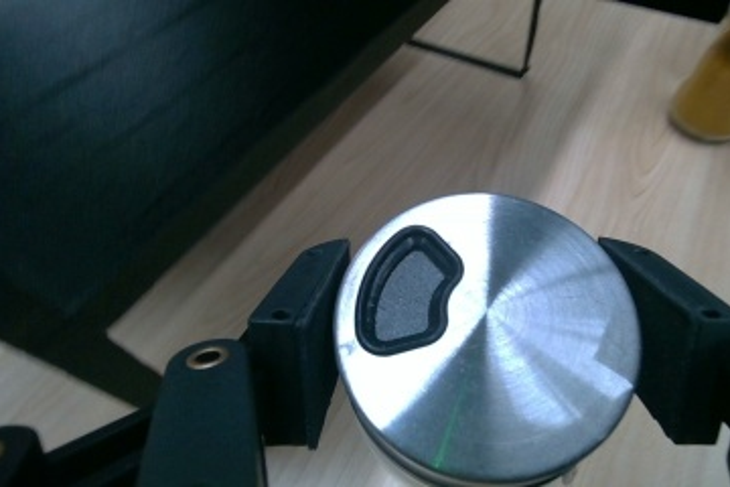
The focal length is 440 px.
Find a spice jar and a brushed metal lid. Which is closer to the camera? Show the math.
Spice jar: pixel (720, 96), depth ~ 43.9 cm
Brushed metal lid: pixel (489, 339), depth ~ 7.7 cm
Depths: 7.7 < 43.9
Answer: brushed metal lid
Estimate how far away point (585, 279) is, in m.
0.084
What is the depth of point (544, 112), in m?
0.512
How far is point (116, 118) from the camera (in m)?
0.218
